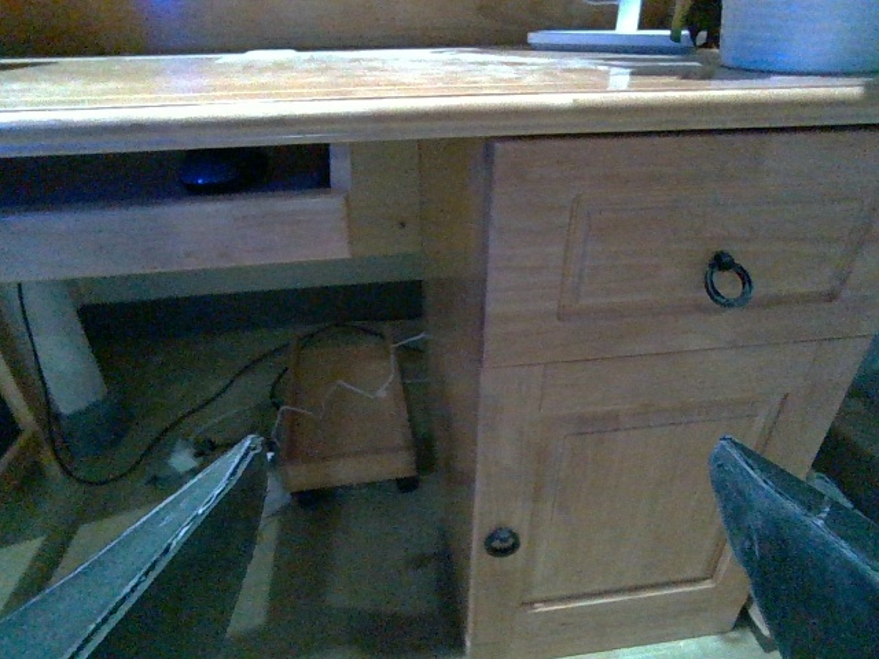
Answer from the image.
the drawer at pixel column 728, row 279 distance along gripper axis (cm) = 35.9
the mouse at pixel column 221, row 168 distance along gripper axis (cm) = 30.7
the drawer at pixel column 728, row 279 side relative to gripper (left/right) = right
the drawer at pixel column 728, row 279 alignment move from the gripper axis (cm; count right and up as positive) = [24.1, -12.4]
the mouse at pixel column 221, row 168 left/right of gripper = left
